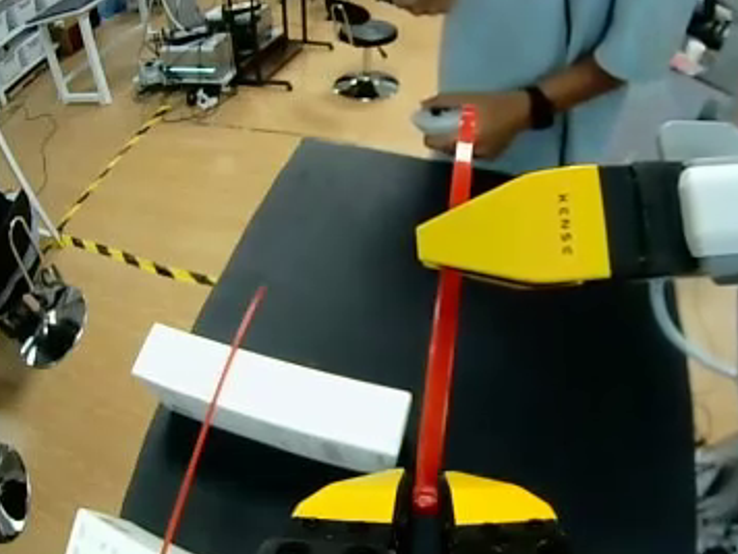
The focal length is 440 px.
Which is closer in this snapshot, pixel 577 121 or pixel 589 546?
pixel 589 546

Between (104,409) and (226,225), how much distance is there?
875mm

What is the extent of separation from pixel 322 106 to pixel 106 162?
124.2cm

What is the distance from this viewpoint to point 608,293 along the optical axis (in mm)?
585

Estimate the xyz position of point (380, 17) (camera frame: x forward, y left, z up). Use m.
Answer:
(3.136, -0.028, 2.106)

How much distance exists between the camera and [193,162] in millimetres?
1996

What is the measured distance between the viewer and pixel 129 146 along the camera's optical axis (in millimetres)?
2117

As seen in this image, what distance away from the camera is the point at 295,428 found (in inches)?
14.51

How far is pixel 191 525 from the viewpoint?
40.3 centimetres

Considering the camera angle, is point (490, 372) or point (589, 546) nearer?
point (589, 546)

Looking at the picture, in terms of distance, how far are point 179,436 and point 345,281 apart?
0.982ft

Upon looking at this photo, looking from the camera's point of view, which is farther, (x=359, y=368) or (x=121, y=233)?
(x=121, y=233)

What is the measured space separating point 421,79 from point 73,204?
82.81 inches

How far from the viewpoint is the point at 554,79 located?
532 millimetres

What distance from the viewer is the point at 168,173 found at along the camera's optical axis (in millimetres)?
1954

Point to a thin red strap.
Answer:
(440, 353)

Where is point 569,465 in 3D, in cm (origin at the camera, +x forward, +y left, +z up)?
(44.0, -22.8, -22.2)

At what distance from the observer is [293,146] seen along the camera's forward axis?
2061 millimetres
